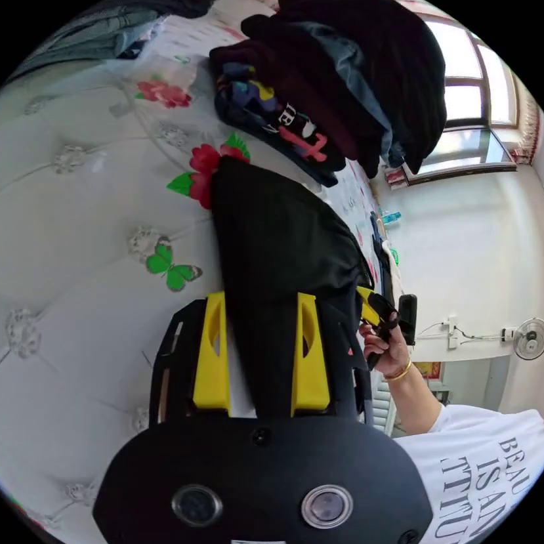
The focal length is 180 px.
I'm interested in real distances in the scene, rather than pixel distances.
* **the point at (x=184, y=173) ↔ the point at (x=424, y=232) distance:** 227.0 cm
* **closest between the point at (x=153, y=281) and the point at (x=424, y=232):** The point at (x=153, y=281)
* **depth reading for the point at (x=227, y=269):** 18.7 cm
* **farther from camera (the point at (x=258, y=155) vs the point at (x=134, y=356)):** The point at (x=258, y=155)
